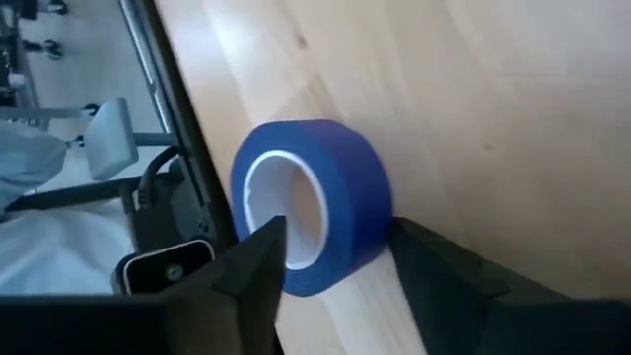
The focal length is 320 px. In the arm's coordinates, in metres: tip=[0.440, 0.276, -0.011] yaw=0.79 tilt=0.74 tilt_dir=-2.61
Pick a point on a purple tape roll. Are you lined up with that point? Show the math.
Purple tape roll: pixel (334, 187)
Going straight down, the gripper lands at: (344, 230)
Offset right in the image ≈ 0.001 m
Offset up in the image ≈ 0.017 m
Image right, in the arm's axes = (cos(yaw), sin(yaw)) = (cos(0.79), sin(0.79)) = (0.704, 0.710)
Image up, in the arm's axes = (-sin(yaw), cos(yaw)) = (-0.710, 0.704)
Move = offset right × image right + offset up × image up = 0.001 × (0.704, 0.710) + 0.017 × (-0.710, 0.704) = (-0.011, 0.013) m
Target = tip + move = (0.440, 0.276) + (-0.011, 0.013) = (0.429, 0.289) m
Length of the move = √((-0.011)² + 0.013²) = 0.017 m
Lined up (within 0.02 m)? 0.017 < 0.02, so yes
